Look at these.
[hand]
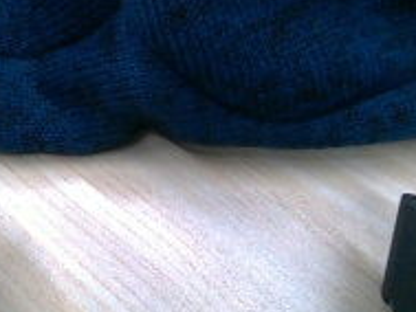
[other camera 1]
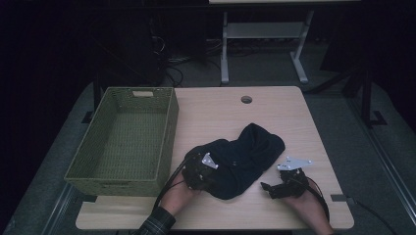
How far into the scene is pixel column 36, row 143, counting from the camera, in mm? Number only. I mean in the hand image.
108
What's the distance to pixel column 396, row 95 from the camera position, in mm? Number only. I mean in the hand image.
112
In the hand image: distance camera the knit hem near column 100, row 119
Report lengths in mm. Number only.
109
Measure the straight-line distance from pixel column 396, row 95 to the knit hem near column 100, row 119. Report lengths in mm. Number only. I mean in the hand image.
65
